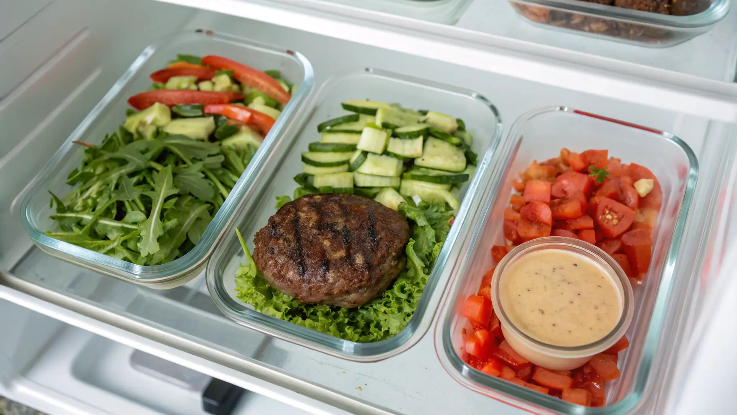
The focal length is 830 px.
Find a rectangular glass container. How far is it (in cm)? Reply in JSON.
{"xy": [116, 118], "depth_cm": 60.6}
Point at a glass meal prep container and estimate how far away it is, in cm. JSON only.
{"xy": [285, 183], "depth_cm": 56.9}
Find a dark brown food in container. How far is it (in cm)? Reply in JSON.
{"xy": [331, 248], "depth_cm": 49.6}
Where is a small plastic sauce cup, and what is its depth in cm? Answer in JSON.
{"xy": [560, 351], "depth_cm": 43.2}
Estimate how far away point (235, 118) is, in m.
0.598
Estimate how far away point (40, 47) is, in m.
0.538
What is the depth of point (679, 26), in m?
0.396
